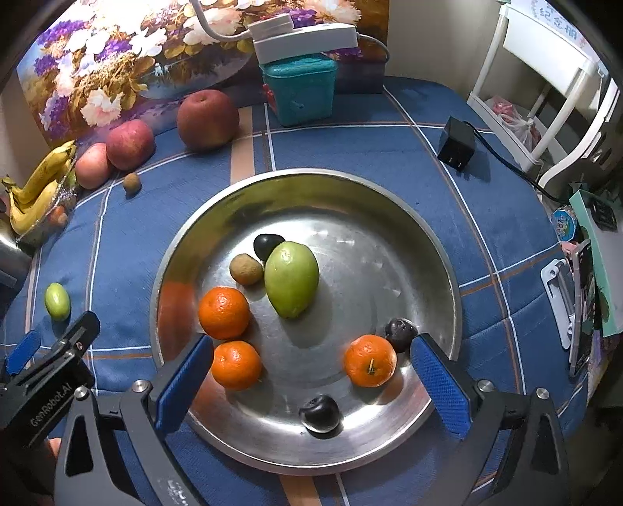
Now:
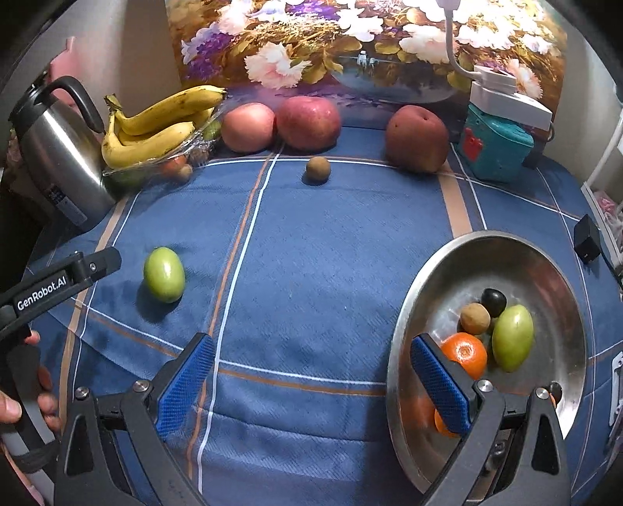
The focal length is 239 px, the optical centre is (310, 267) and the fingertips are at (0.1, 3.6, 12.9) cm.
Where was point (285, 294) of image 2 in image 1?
[113, 290]
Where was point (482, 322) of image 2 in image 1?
[242, 272]
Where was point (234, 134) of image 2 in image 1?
[83, 178]
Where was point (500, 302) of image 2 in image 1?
[268, 245]
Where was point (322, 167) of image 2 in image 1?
[131, 182]
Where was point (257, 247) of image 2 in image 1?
[100, 262]
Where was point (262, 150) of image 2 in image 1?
[106, 181]
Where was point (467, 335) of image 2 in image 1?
[222, 288]
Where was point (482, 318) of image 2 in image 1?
[242, 268]
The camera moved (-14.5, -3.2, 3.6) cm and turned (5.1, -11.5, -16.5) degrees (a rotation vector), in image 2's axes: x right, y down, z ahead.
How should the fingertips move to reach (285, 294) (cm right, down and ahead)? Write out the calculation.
Same point in image 1: (113, 290)
Lens distortion: too large to triangulate
Depth by eye ≈ 18.6 cm
Right of the camera = (x - centre x) * depth / focal length = (285 - 310) * 18.6 / 239 = -1.9 cm
Down from the camera = (y - centre y) * depth / focal length = (294 - 267) * 18.6 / 239 = 2.1 cm
From the fingertips = (right, down, depth) - fingertips = (-1.9, 2.1, 18.6) - (0.1, 3.6, 12.9) = (-2.0, -1.5, 5.7) cm
Would the fingertips close on that exact spot? no
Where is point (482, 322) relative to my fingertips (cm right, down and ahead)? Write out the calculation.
Same point in image 1: (242, 272)
Lens distortion: too large to triangulate
Depth by eye ≈ 14.2 cm
Right of the camera ≈ 12.9 cm
Down from the camera ≈ 4.1 cm
From the fingertips = (right, down, depth) - fingertips = (12.9, 4.1, 14.2) - (0.1, 3.6, 12.9) = (12.8, 0.5, 1.3) cm
Would the fingertips close on that exact spot? no
